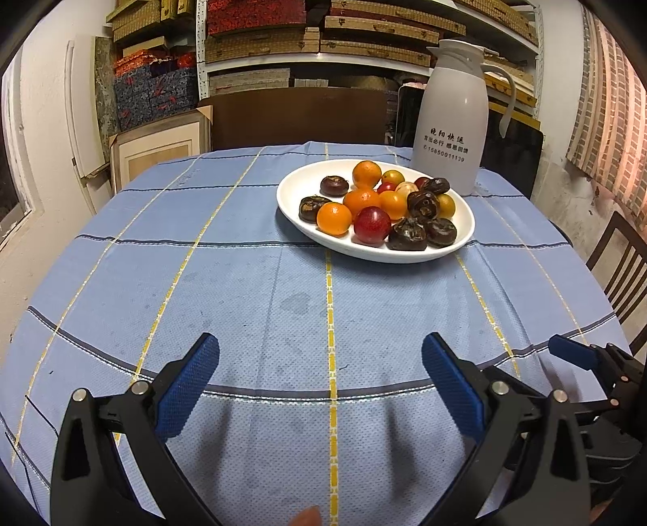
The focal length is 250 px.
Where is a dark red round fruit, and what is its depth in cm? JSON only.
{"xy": [371, 225], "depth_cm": 24.0}
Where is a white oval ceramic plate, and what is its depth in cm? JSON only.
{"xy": [297, 185], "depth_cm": 33.7}
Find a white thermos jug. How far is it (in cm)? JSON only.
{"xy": [452, 121], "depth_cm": 32.1}
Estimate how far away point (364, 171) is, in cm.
33.9
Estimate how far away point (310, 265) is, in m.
0.248
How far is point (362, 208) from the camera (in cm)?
27.3
